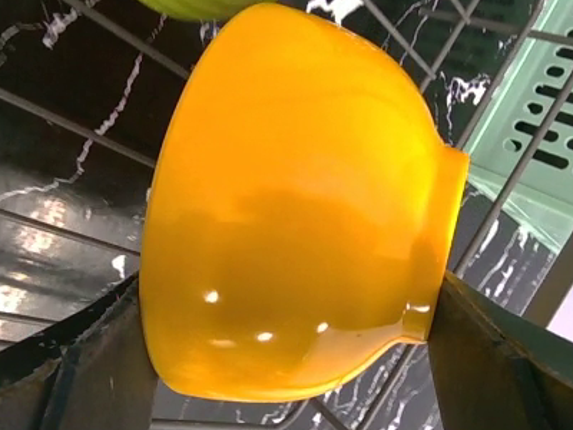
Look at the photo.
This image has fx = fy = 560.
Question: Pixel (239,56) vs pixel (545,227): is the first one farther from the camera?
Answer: No

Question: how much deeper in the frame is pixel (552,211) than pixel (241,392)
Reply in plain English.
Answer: Approximately 17.1 cm.

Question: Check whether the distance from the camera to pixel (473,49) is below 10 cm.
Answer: No

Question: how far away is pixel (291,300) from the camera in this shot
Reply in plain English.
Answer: Its depth is about 11.4 cm.

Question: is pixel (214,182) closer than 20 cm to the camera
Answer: Yes

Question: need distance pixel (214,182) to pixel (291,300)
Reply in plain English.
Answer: About 2.8 cm, straight-line.

